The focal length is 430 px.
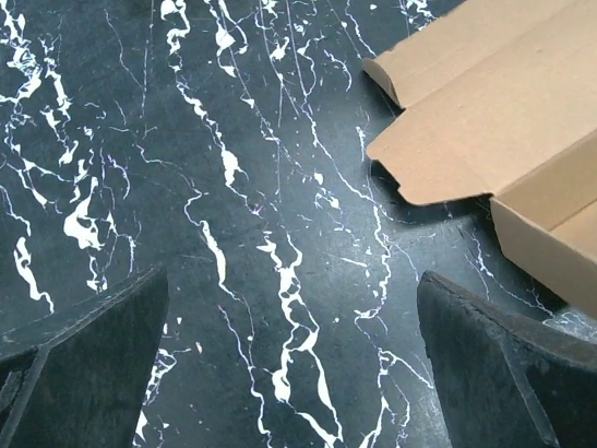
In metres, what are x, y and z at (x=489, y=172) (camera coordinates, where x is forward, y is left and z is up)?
(0.262, -0.117, 0.032)

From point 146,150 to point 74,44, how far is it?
0.413ft

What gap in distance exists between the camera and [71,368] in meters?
0.09

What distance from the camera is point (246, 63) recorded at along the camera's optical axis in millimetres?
341

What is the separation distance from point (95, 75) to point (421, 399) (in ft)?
1.16

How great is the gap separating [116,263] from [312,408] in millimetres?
177

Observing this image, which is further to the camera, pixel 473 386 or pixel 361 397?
pixel 361 397

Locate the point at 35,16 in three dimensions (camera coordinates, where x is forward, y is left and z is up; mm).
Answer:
(378, 235, 185)

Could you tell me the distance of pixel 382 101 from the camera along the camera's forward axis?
32.0 centimetres

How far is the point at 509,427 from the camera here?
8.5 cm

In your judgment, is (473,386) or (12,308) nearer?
(473,386)

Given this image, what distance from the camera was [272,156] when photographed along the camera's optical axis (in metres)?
0.32

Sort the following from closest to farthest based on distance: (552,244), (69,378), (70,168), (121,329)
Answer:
(69,378), (121,329), (552,244), (70,168)

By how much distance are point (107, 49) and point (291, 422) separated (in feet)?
1.08

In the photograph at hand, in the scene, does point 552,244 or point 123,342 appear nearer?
point 123,342

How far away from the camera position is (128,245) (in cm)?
32.1

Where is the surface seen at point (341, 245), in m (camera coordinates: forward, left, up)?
(0.301, -0.030, -0.015)

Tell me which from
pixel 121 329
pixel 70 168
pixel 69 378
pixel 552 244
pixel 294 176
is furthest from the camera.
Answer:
pixel 70 168

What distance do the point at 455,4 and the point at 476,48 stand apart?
0.05 m

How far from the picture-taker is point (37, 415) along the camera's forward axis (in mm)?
74

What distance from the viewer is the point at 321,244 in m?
0.30

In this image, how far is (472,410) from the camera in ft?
0.34

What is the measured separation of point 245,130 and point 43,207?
173 mm
